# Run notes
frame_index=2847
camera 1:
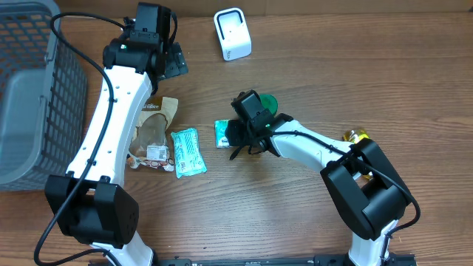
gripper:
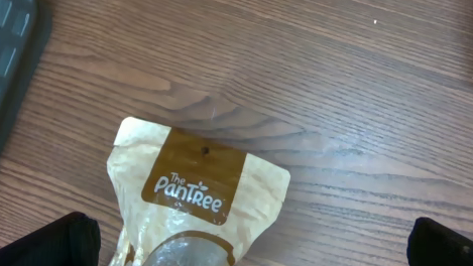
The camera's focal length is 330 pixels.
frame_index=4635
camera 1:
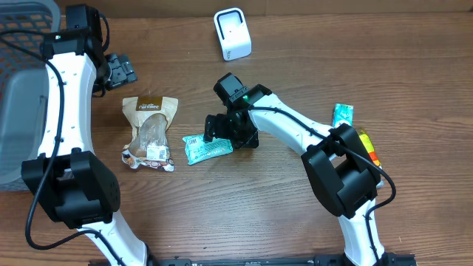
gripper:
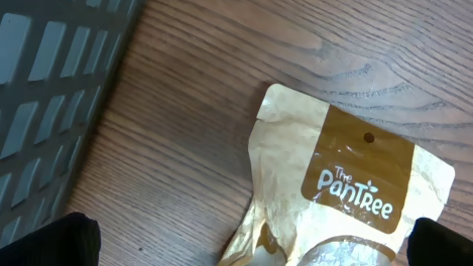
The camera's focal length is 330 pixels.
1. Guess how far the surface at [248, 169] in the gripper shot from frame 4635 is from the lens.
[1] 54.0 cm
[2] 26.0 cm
[2] 26.0 cm
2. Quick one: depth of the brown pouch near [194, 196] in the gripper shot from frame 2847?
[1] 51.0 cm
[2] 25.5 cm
[2] 25.5 cm
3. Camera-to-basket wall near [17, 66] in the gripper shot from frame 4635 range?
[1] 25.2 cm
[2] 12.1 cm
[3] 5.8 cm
[2] 12.1 cm
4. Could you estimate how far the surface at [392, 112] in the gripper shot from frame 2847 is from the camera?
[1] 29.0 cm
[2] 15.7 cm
[1] 29.0 cm
